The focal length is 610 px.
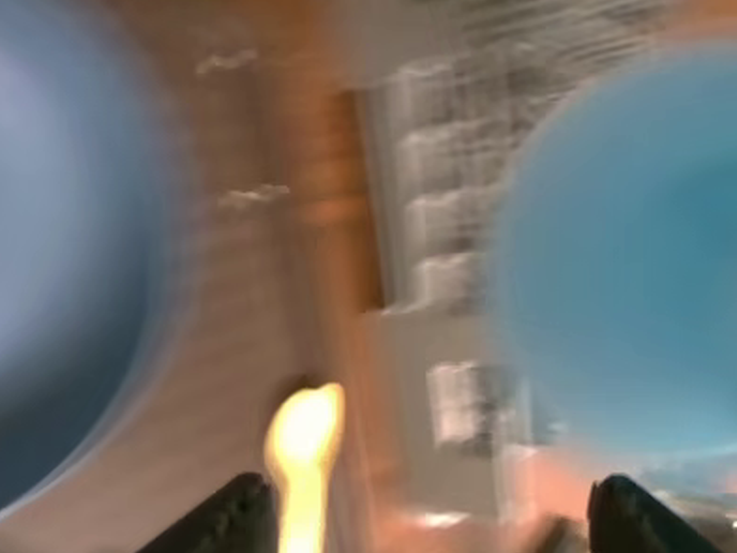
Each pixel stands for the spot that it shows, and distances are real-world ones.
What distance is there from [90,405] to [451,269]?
224 mm

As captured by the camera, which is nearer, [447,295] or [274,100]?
[274,100]

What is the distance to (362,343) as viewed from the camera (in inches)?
16.25

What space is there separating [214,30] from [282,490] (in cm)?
25.8

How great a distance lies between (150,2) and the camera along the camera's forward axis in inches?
11.94

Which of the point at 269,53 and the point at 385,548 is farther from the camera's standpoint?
the point at 385,548

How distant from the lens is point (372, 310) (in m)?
0.421

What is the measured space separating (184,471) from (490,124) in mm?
256

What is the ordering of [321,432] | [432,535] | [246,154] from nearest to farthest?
[246,154]
[321,432]
[432,535]

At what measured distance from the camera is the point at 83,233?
10.65 inches

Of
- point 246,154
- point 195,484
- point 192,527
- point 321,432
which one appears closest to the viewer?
point 192,527

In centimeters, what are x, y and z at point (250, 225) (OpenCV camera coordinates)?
(-6.4, -2.8, 34.7)

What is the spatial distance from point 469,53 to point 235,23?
13.1 cm

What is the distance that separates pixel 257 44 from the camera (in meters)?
0.350

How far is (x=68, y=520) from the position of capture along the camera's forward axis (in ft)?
0.903

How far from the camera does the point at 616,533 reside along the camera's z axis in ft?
0.271

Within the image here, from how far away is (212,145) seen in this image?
1.080 ft

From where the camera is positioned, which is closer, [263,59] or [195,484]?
[195,484]

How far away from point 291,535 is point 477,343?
0.162 m

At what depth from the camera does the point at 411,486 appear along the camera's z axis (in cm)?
44.7

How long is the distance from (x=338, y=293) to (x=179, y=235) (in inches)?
4.52

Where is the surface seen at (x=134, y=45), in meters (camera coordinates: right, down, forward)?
(-0.108, -0.108, 0.299)

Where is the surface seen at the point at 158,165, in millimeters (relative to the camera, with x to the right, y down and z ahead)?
(-88, -47, 269)
